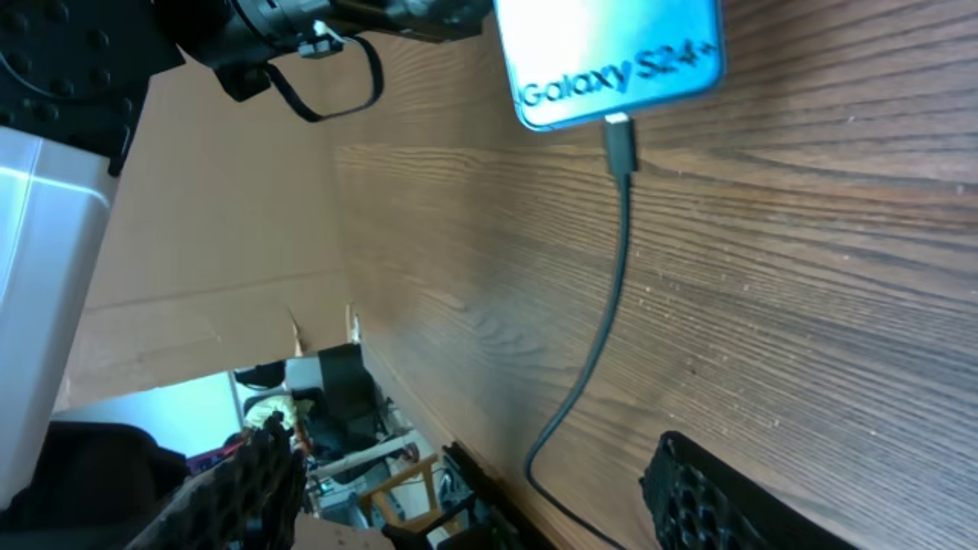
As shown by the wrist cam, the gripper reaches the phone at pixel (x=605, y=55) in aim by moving up.
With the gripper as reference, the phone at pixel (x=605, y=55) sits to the right.
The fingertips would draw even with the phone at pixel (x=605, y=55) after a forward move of 12.2 centimeters.
